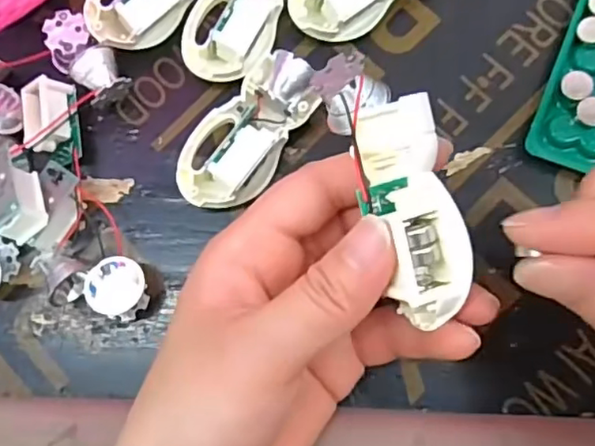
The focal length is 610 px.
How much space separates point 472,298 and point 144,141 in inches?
5.89

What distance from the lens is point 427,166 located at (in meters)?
0.17

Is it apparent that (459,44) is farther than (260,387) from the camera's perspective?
Yes

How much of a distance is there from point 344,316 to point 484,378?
0.09 m

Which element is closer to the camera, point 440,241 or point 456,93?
point 440,241

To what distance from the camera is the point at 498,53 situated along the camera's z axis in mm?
257

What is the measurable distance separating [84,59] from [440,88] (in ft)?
0.48

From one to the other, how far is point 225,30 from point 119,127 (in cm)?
6.2

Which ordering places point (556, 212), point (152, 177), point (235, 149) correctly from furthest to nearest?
point (152, 177) → point (235, 149) → point (556, 212)

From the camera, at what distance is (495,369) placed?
235mm

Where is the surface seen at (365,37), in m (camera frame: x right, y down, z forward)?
(0.028, -0.078, 0.260)

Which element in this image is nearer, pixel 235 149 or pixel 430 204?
pixel 430 204

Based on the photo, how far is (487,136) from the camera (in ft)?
0.82

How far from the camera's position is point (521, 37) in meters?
0.26

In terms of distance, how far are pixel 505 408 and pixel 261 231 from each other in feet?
0.39

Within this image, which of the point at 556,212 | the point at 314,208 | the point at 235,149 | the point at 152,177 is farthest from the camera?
the point at 152,177

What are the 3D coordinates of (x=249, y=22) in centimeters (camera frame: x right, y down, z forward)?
(-2.0, -8.0, 24.3)

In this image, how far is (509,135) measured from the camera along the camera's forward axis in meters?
0.25

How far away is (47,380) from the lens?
23.7cm

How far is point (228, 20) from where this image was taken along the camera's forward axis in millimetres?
239

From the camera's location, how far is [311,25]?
24.7 centimetres

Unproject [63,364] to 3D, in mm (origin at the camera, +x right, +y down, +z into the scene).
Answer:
(-94, 57, 237)

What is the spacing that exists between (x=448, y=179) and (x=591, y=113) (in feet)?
0.19
